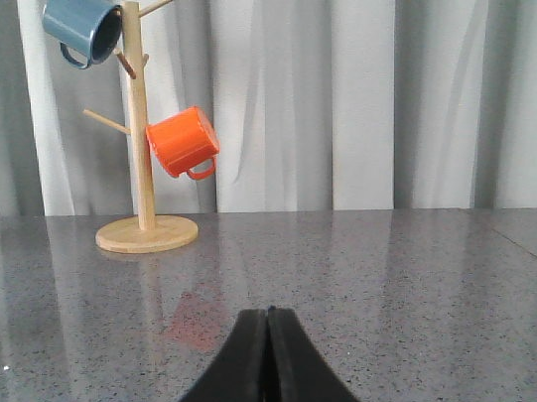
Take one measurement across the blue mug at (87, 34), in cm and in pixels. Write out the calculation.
Actual size ≈ 8.1 cm
Edge pixels: (49, 34), (120, 34)
Apparent size = 120 − 49 = 71 px
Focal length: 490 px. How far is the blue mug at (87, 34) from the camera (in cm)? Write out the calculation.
Distance from the camera = focal length × actual size / apparent size = 490 × 8.1 / 71 = 55.9 cm
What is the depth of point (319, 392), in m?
0.078
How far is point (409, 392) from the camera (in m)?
0.330
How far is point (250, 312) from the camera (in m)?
0.112
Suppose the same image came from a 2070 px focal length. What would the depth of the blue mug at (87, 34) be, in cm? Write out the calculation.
Distance from the camera = focal length × actual size / apparent size = 2070 × 8.1 / 71 = 236.2 cm
